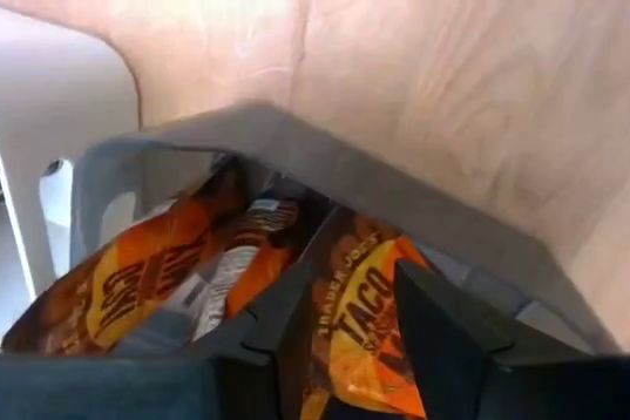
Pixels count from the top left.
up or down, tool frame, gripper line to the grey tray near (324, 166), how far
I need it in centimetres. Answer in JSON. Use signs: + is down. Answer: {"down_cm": -2.5}
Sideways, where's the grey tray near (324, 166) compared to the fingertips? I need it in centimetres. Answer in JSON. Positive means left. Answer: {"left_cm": 0.7}
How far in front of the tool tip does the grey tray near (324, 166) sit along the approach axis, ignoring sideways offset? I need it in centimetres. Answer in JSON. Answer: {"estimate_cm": 4.1}
